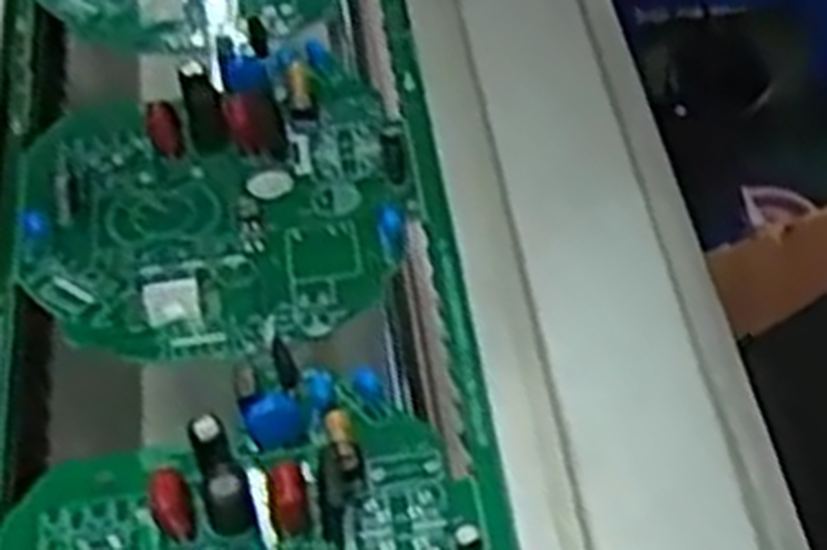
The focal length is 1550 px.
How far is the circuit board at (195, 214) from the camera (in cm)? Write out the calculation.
Endpoints: (15, 206), (405, 206)
True size ≈ 8.3 cm
Size in pixels = 405 - 15 = 390 px
Distance from the camera = focal length * true size / size in pixels = 1550 * 8.3 / 390 = 33.0 cm
